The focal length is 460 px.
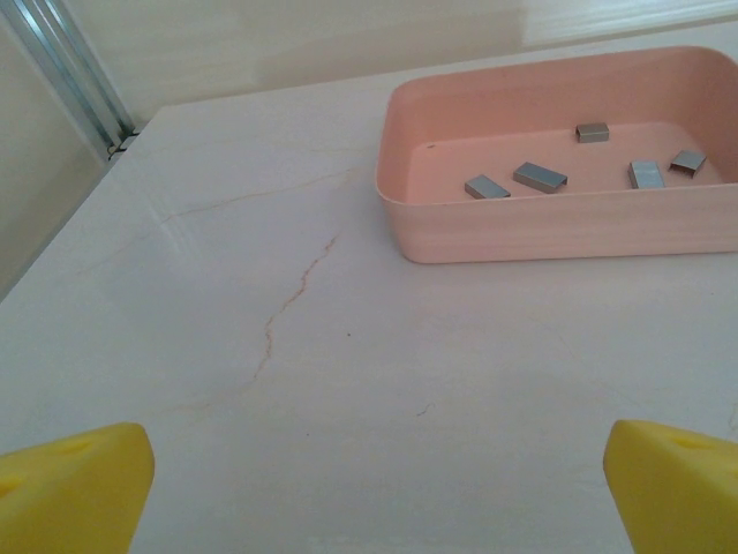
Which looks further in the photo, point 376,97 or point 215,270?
point 376,97

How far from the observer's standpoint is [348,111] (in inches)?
14.44

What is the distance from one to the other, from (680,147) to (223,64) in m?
0.382

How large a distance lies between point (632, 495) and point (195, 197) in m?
0.304

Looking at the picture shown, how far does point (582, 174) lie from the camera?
0.256 m

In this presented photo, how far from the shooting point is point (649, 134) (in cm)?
27.0

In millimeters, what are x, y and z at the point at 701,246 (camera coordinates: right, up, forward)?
(147, 13, 198)

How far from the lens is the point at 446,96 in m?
0.286

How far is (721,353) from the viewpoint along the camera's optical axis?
0.171 meters

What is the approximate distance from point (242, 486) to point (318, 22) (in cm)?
37.8

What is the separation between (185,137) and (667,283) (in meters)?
0.370

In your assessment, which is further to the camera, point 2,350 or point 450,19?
point 450,19

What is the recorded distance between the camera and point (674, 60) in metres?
0.252

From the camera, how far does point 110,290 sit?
263mm

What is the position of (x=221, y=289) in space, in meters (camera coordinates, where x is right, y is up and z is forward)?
(-0.080, -0.007, 0.246)

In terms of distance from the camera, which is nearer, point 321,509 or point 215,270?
point 321,509

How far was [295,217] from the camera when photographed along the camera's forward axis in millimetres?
279

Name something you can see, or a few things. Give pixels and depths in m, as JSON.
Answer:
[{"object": "tray", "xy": [555, 236], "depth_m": 0.201}, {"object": "staples", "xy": [540, 177], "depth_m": 0.252}]
